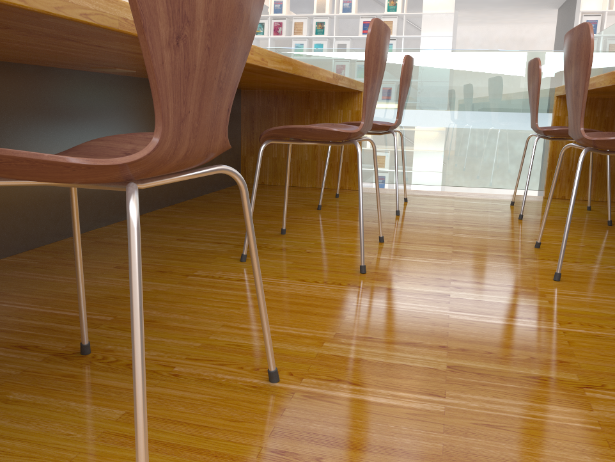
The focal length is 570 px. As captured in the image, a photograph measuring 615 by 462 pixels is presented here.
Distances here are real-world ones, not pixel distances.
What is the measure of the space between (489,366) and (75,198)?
2.54 ft

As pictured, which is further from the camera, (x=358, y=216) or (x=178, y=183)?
(x=178, y=183)

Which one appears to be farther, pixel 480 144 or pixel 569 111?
pixel 480 144

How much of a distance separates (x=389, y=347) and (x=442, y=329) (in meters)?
0.16

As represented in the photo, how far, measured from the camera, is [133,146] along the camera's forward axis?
88 cm

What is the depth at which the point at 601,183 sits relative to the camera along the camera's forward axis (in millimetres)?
3091

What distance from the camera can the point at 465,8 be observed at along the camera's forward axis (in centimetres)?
1029

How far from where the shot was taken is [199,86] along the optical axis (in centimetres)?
65

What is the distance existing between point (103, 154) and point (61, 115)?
1157 mm

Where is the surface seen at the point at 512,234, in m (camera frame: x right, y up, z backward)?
(0.79, -0.01, -2.18)

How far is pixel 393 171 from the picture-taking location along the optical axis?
335 cm

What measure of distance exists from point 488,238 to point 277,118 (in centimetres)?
164

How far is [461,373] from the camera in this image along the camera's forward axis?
1.00 metres

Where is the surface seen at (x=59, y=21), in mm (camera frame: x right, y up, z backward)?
(-348, 293, -795)

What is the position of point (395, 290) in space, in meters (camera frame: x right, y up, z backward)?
(0.22, -0.15, -1.45)

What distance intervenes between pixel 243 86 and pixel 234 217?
0.84 meters

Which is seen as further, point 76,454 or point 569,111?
point 569,111

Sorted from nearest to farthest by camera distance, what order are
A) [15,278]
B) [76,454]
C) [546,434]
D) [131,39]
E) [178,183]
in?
[76,454], [546,434], [131,39], [15,278], [178,183]

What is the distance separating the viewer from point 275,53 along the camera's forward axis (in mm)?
1632

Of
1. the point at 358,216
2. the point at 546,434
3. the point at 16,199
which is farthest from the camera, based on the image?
the point at 358,216

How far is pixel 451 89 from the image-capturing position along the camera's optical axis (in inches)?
126

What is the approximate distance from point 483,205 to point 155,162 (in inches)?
98.6

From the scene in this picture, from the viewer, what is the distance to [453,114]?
3229 millimetres
